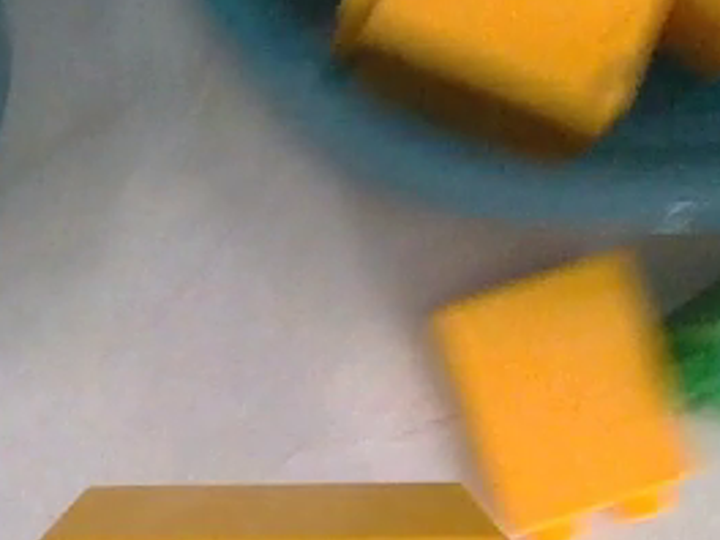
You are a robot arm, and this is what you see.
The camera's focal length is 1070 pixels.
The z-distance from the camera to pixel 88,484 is 17.6 centimeters.
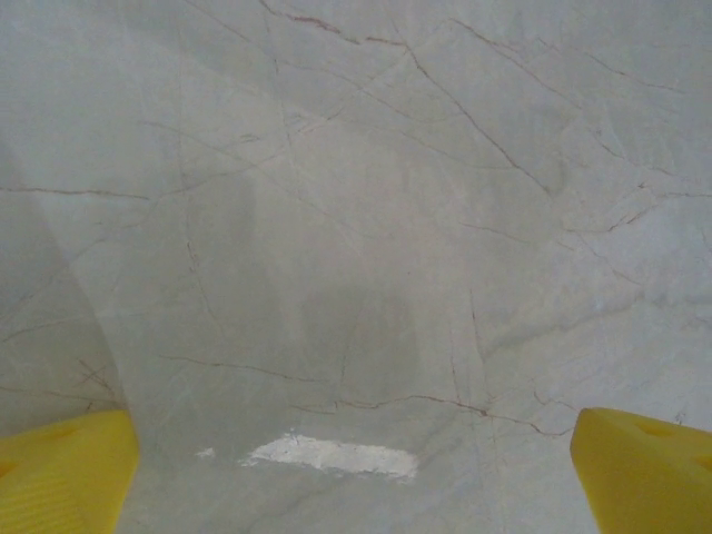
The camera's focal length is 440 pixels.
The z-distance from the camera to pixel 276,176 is 10.0 centimeters.
